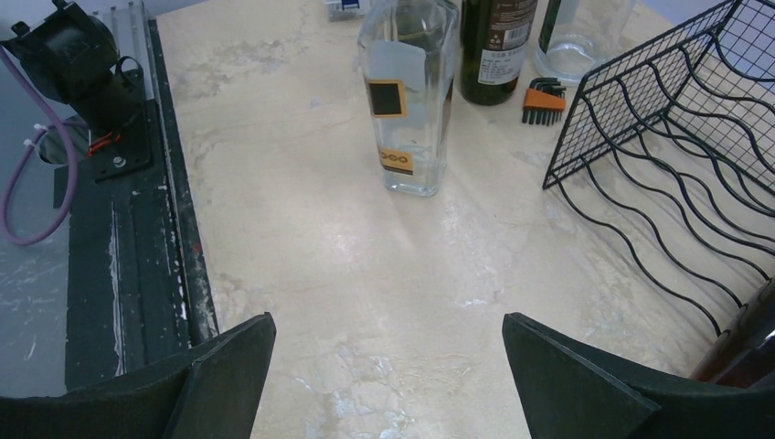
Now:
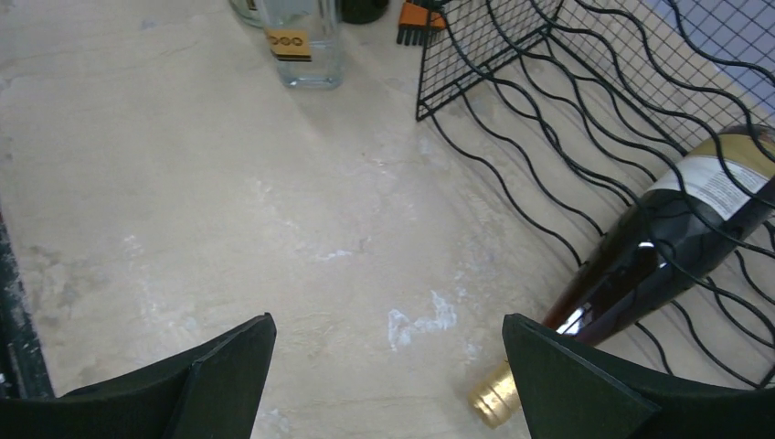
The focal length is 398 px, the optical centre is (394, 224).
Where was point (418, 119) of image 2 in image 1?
[544, 187]
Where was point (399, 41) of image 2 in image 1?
[524, 121]
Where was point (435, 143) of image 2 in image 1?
[561, 209]
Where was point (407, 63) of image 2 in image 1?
[532, 139]
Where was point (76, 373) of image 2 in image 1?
hidden
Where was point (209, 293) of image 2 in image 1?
[361, 326]
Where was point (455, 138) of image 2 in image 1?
[581, 205]
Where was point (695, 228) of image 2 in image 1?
out of view
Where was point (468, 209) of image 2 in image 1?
[595, 271]
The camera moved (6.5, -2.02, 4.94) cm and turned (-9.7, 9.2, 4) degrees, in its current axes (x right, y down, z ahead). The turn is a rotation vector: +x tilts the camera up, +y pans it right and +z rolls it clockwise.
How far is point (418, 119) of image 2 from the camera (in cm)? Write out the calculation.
Match in image 1: (544, 187)
Lens distortion: small
With the camera's turn undone = (544, 187) rotated by (9.7, -9.2, -4) degrees = (473, 112)
Shift in x = 473 - 418 = 55 px
Pixels from centre = 473 - 394 = 79 px
Depth = (focal length * move right - pixels from centre * move ahead) / shift = (398 * 6.5 - 79 * 4.94) / 55 = (2587 - 390.26) / 55 = 2196.74 / 55 = 39.9 cm
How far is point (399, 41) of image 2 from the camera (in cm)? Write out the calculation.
Match in image 1: (524, 121)
Lens distortion: small
With the camera's turn undone = (524, 121) rotated by (9.7, -9.2, -4) degrees = (452, 44)
Shift in x = 452 - 399 = 53 px
Pixels from centre = 452 - 394 = 58 px
Depth = (focal length * move right - pixels from centre * move ahead) / shift = (398 * 6.5 - 58 * 4.94) / 53 = (2587 - 286.52) / 53 = 2300.48 / 53 = 43.4 cm
